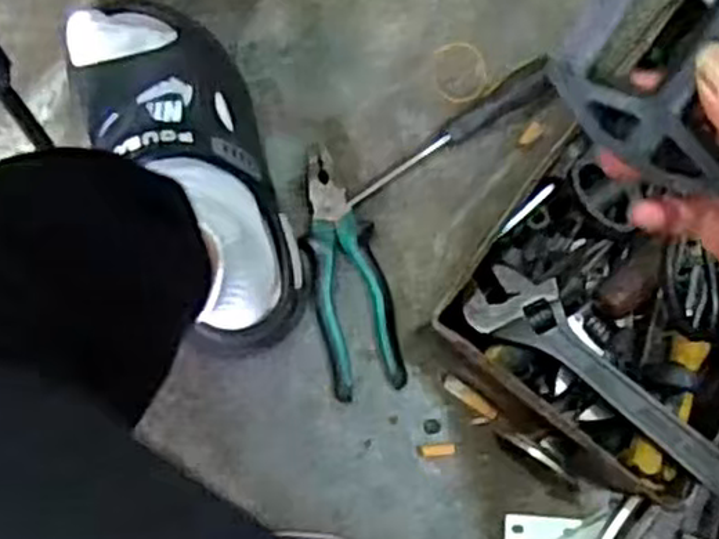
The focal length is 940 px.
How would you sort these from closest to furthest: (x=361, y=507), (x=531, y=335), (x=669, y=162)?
(x=669, y=162) → (x=531, y=335) → (x=361, y=507)

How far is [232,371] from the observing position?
2.312ft

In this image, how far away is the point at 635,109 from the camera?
379 mm

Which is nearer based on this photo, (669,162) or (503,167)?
(669,162)

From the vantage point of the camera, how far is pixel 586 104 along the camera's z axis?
0.382 m

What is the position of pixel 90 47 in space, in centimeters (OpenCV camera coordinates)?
(-19.1, -15.8, 67.8)

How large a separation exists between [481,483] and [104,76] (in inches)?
16.00

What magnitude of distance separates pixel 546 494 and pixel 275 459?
0.207m

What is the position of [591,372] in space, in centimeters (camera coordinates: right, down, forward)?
(15.6, 6.9, 62.8)

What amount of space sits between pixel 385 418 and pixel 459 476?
7.2cm

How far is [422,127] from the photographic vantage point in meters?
0.747

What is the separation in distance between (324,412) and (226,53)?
0.281m

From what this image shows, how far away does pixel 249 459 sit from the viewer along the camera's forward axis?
697mm

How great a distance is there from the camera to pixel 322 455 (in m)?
0.705

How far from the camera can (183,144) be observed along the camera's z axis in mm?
627

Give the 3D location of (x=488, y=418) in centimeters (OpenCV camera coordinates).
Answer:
(9.9, 11.4, 71.9)

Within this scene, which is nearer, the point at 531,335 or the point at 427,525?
the point at 531,335

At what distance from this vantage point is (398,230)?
0.729 meters

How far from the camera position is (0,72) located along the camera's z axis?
1.823 ft

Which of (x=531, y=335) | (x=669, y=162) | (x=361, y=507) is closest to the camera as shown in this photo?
(x=669, y=162)

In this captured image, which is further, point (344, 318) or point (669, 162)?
point (344, 318)

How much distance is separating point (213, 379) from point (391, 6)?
329 millimetres

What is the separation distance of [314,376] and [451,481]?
0.429ft
